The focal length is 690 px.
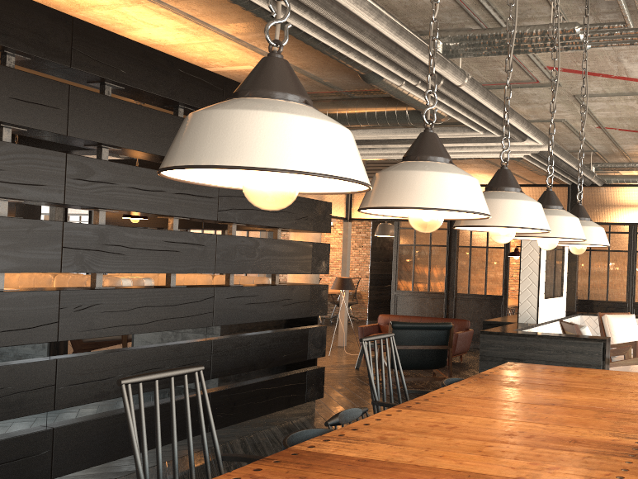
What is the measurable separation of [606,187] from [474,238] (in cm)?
280

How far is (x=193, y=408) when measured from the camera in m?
5.27

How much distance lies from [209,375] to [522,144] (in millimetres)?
3727

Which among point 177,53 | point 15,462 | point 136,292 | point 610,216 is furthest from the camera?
point 610,216

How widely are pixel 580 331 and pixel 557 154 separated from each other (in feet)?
7.05

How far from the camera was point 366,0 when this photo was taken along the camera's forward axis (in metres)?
3.63

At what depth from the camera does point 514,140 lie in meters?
6.72

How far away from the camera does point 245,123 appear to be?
3.84 ft

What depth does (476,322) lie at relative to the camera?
459 inches

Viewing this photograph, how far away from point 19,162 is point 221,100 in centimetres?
162

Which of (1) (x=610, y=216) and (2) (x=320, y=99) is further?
(1) (x=610, y=216)

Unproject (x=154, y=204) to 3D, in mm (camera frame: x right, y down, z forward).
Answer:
(-1014, -223, 4954)

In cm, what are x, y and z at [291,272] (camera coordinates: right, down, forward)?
(-21, 29, 620)

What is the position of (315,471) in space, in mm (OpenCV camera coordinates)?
(-4, 694, 2114)

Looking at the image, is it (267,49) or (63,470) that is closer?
(63,470)

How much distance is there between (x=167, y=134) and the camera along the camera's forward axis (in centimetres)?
503

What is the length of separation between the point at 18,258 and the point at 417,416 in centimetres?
244

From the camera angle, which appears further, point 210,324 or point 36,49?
point 210,324

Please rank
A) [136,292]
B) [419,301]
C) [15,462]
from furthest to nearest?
[419,301] → [136,292] → [15,462]

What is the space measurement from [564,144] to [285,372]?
4917 mm

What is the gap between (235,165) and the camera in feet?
3.75

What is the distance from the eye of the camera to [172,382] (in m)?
2.55

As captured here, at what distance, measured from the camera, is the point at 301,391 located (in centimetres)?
635
